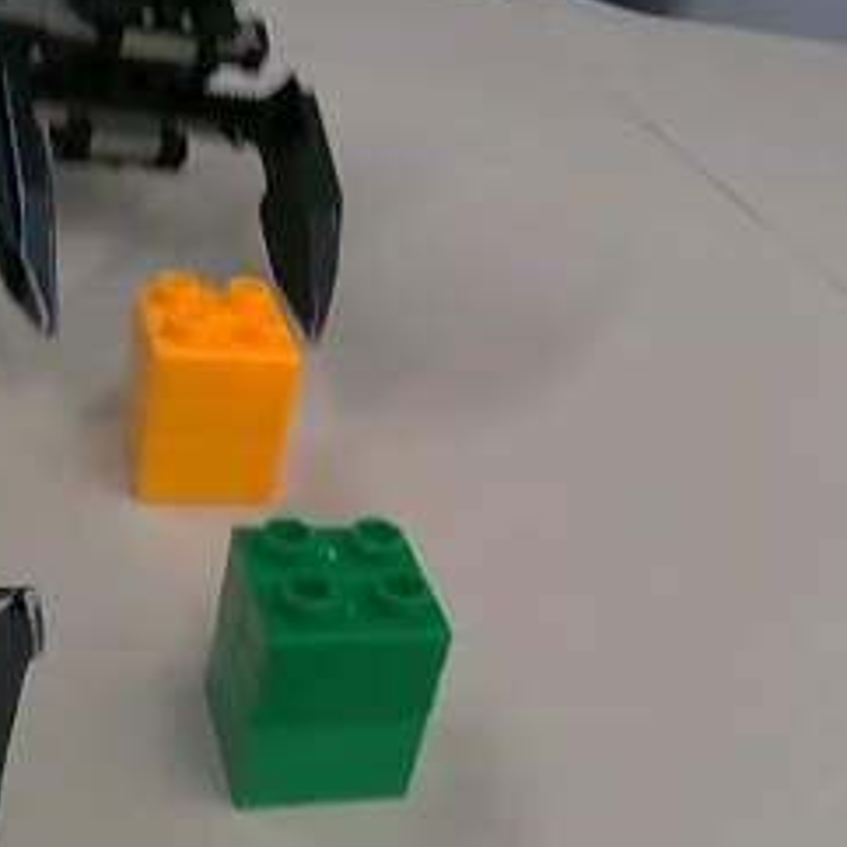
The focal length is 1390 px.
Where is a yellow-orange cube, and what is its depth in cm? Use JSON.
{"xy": [211, 348], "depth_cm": 28.2}
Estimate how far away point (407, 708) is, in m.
0.230
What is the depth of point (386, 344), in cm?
38.0
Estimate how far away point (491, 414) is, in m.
0.364
